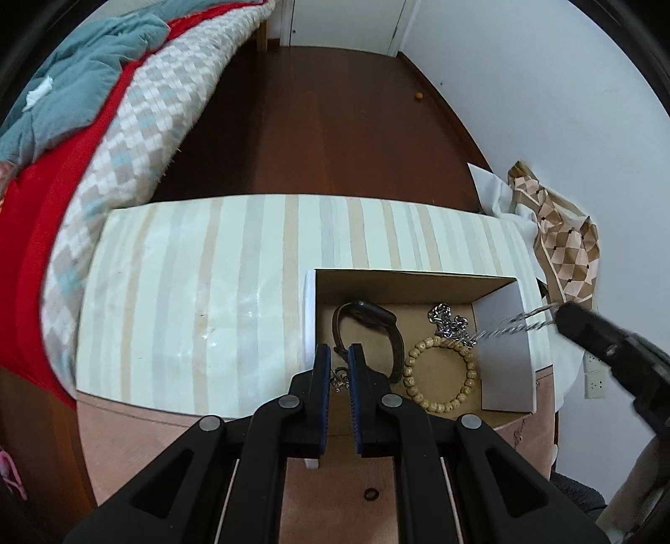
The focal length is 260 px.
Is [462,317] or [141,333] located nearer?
[141,333]

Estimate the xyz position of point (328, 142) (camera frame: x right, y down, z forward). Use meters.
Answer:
(-0.034, -0.567, 0.914)

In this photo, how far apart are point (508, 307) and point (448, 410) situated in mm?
108

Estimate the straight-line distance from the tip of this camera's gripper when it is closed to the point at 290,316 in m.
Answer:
0.093

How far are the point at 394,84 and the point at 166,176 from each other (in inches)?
55.74

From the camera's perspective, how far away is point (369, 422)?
0.237 ft

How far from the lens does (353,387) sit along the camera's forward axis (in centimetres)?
9.0

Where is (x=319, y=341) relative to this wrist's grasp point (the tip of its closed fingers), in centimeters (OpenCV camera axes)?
(-1.4, 1.3, 7.9)

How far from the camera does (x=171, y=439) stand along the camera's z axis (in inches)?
6.19

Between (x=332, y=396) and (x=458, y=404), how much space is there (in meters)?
0.121

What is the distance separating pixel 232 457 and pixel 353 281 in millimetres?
135

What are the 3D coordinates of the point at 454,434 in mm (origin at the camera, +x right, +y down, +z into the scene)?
(36, 47, 64)

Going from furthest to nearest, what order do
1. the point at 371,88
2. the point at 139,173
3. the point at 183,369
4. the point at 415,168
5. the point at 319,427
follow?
the point at 371,88
the point at 415,168
the point at 139,173
the point at 183,369
the point at 319,427

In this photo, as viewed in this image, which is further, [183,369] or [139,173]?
[139,173]

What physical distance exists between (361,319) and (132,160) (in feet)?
1.190

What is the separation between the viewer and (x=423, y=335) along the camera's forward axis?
0.742 ft

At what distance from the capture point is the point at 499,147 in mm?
849

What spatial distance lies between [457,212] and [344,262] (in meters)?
0.168

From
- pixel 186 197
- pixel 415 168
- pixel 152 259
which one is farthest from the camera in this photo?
pixel 415 168

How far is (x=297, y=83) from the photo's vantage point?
106.9 cm

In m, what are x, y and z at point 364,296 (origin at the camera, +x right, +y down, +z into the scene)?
(0.022, 0.010, 0.205)

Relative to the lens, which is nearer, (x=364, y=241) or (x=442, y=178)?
(x=364, y=241)

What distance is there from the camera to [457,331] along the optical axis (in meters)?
0.228

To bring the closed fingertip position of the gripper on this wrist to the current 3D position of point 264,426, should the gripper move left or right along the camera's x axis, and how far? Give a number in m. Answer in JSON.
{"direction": "left", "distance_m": 0.022}

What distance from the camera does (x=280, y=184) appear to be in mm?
801

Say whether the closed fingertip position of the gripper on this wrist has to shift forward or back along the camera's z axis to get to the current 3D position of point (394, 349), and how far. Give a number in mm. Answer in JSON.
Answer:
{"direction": "forward", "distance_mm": 77}

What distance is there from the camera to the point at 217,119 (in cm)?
88.3
